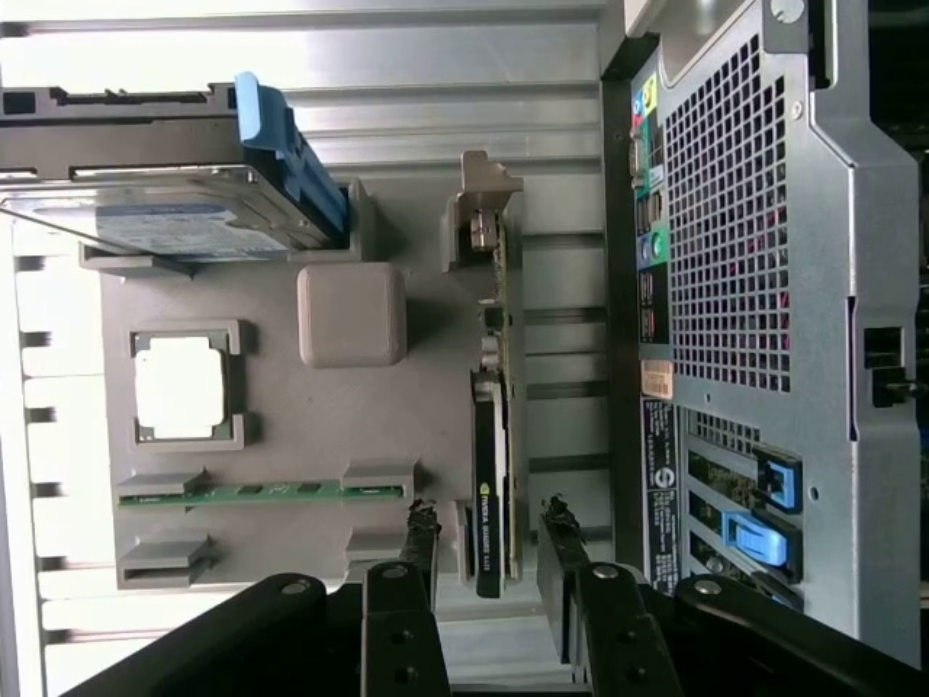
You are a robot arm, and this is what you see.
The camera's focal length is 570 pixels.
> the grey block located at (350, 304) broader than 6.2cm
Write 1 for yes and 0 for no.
0
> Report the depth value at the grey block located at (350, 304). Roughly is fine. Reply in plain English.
The estimated depth of the grey block located at (350, 304) from the camera is 6in.
